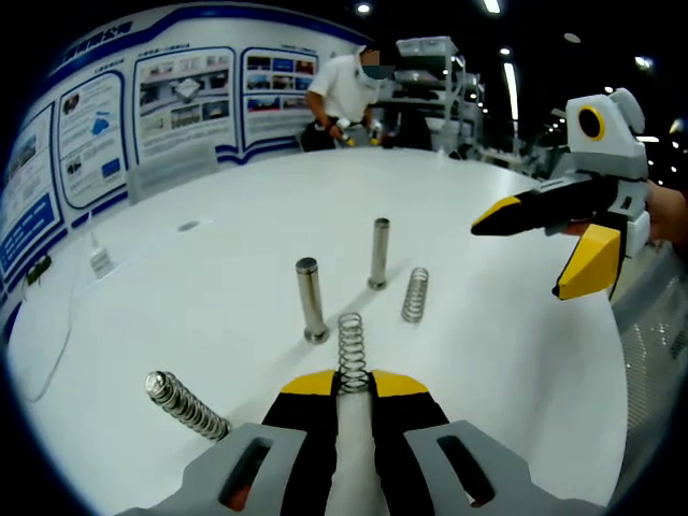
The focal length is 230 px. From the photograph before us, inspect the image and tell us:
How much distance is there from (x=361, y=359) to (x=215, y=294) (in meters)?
0.14

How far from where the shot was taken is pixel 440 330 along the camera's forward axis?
0.15 m

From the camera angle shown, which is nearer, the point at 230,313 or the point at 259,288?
the point at 230,313

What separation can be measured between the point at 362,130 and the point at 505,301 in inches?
61.15

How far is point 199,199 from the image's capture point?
1.481ft

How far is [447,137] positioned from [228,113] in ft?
6.72

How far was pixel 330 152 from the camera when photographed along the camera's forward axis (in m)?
1.10

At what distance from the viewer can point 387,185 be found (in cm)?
47.5

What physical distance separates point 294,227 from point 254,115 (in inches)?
85.53

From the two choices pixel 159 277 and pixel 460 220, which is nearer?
pixel 159 277

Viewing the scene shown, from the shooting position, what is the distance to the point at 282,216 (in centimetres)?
32.2

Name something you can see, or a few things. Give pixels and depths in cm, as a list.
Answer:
- spring [353,342]: 14.0 cm

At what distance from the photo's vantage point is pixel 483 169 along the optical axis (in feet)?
3.04

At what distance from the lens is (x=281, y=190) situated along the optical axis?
0.45 meters

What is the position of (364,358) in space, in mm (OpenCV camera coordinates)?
(10, 58, 131)

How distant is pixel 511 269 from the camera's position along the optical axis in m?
0.21

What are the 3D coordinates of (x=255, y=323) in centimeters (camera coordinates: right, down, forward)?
(-6.9, 4.4, 15.4)
